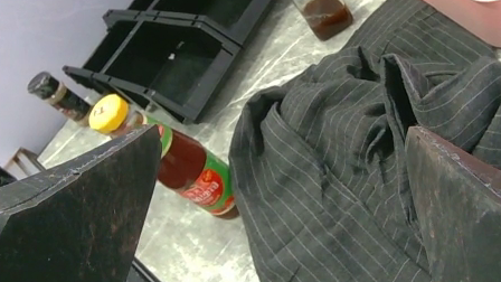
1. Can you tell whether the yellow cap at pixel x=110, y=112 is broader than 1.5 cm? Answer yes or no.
yes
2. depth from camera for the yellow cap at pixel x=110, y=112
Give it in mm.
Roughly 362 mm from the viewpoint.
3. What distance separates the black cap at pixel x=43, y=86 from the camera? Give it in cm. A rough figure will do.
Estimated at 66 cm.
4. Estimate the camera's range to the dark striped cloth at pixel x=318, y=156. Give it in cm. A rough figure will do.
Looks like 42 cm.
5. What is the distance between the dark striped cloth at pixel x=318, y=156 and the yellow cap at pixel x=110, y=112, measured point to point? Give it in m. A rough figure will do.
approx 0.19 m
